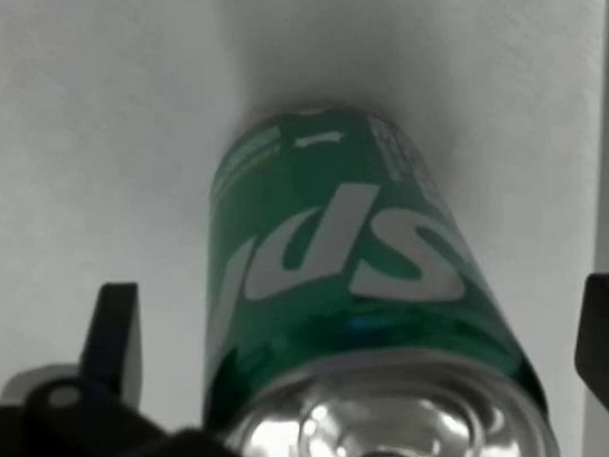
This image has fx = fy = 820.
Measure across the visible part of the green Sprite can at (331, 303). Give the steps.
Physical span ≈ 4.9 cm
Edge pixels: (208, 314), (491, 291)
Span in pixels = sqrt((491 - 208)^2 + (314 - 291)^2) = 284 px
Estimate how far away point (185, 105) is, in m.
0.21
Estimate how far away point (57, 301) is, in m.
0.24
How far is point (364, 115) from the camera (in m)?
0.20
